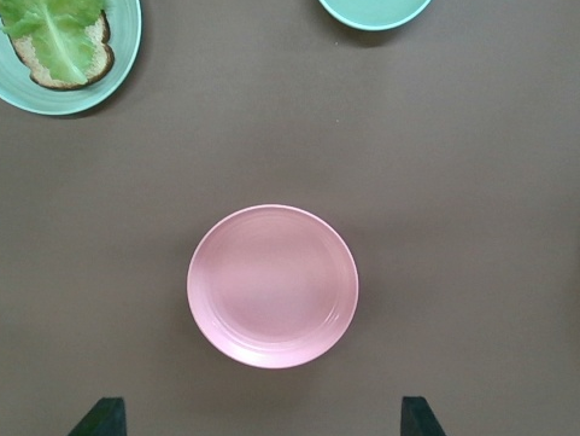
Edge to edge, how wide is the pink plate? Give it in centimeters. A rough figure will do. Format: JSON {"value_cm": 20}
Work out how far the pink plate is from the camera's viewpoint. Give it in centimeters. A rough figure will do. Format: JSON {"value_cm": 56}
